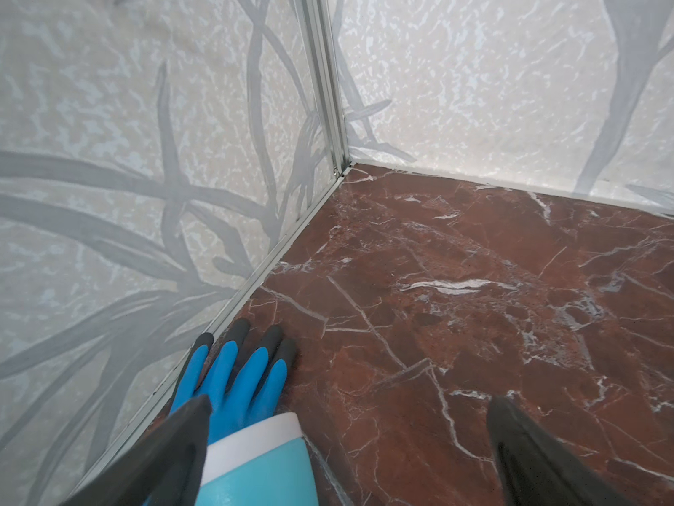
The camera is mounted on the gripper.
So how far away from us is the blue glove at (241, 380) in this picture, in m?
Approximately 0.265 meters
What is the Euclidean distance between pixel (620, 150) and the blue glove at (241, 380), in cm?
Approximately 50.3 centimeters
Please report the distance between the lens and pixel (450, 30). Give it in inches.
Approximately 13.7 inches
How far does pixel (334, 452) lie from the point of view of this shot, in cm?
Approximately 23.7 centimeters
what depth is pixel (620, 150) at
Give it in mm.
Approximately 340 millimeters
